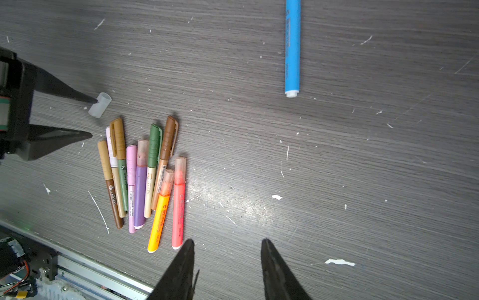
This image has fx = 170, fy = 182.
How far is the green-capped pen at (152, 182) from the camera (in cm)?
25.4
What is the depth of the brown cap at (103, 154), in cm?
25.3
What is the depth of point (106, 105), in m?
0.265
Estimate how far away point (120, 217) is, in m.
0.282
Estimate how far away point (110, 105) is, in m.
0.265
